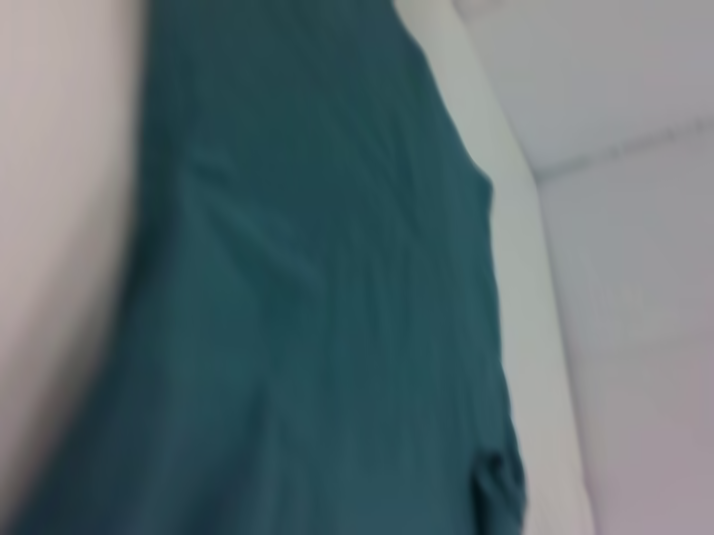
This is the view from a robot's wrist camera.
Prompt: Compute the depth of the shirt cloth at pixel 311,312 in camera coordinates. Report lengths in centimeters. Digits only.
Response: 35.0

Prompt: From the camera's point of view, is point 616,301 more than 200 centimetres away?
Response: no

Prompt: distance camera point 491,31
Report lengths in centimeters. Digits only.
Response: 101.4

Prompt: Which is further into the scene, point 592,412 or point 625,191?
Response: point 625,191

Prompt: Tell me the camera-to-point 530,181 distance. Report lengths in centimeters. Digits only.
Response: 121.8

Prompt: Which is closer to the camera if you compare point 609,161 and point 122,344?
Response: point 122,344

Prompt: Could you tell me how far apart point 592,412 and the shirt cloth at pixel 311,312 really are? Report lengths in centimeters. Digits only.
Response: 79.2

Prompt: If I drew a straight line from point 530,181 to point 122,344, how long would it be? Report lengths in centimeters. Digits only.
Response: 108.2

